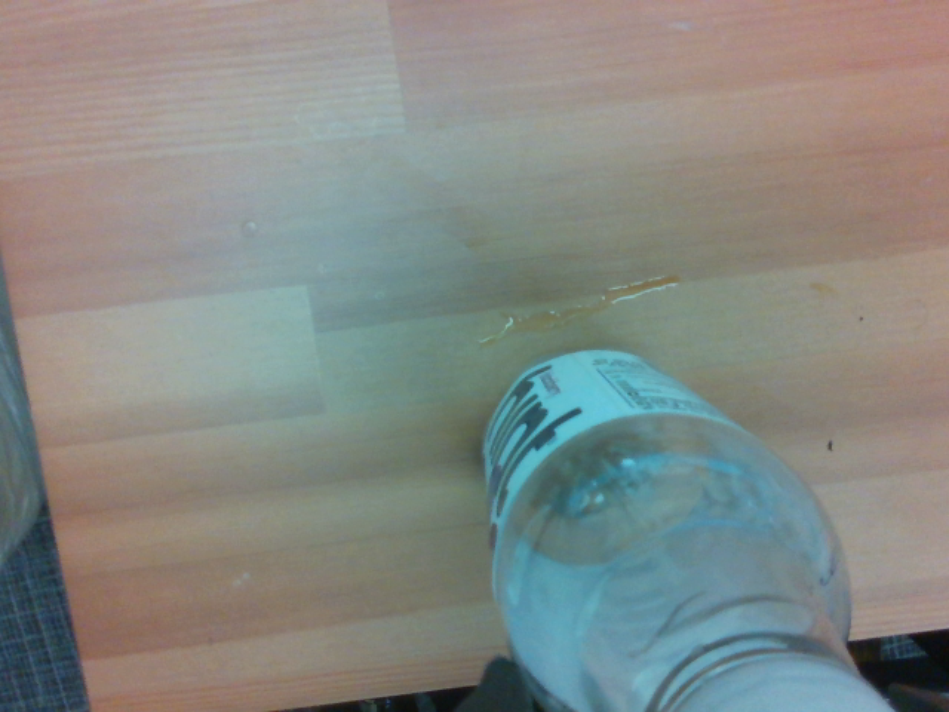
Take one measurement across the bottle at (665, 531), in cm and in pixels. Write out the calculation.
True span ≈ 6.6 cm
Endpoints: (491, 531), (834, 531)
Span in the image = 834 - 491 = 343 px
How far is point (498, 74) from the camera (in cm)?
28.1
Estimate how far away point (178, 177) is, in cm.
28.2
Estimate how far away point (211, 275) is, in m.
0.286
